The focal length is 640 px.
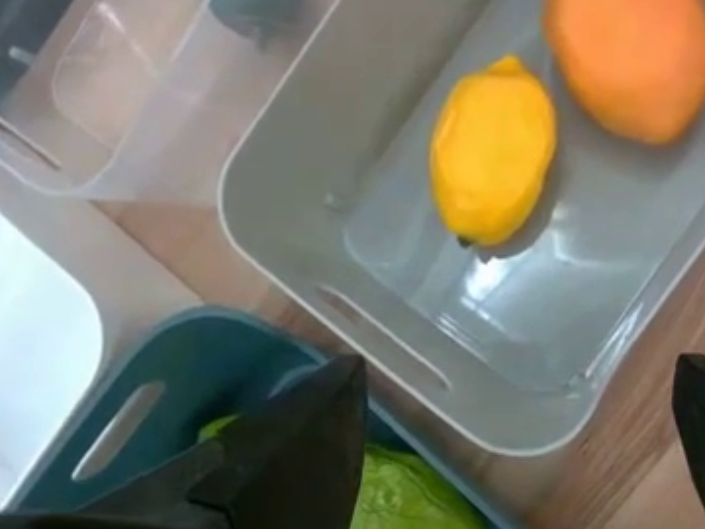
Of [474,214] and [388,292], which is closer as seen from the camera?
[474,214]

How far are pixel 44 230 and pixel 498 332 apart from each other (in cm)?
17.7

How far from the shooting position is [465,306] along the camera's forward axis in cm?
26.0

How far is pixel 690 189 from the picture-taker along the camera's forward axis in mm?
232

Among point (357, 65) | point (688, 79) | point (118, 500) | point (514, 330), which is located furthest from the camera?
point (514, 330)

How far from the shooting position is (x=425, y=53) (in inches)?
10.28

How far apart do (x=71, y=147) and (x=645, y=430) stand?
11.84 inches

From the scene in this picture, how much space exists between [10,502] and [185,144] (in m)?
0.15

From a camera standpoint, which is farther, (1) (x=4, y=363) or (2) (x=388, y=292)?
(1) (x=4, y=363)

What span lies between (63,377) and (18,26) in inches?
6.81

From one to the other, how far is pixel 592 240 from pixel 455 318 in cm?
6.5

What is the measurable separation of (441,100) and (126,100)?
161 mm

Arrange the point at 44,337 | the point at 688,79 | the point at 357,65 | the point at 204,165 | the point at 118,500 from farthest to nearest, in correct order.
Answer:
the point at 44,337
the point at 204,165
the point at 357,65
the point at 688,79
the point at 118,500

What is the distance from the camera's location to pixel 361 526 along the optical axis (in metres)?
0.22

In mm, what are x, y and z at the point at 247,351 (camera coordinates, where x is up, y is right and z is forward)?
(-33, -38, 245)

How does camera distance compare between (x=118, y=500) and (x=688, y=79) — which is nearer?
(x=118, y=500)

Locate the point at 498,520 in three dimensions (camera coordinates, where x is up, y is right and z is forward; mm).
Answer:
(-84, 48, 202)

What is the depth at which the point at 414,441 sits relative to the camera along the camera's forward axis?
21.2cm

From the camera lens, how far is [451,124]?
224mm

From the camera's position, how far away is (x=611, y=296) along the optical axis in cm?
23.9

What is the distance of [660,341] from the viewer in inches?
9.14

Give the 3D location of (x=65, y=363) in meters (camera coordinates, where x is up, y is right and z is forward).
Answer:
(-0.048, -0.134, 0.328)

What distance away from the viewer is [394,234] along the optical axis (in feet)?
0.90
